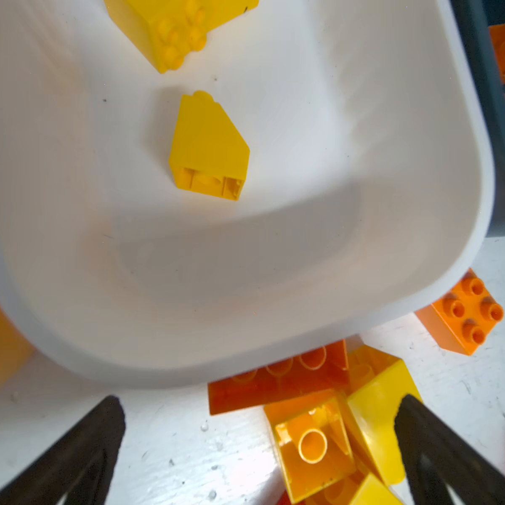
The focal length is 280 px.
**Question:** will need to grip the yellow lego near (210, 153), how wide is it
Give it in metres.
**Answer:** ~0.031 m

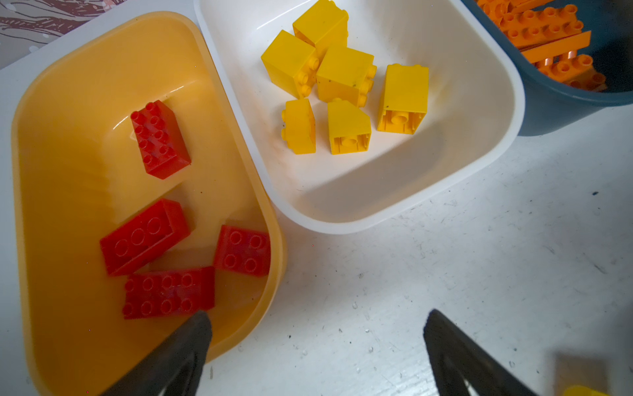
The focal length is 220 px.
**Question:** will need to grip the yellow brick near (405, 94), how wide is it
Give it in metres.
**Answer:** ~0.034 m

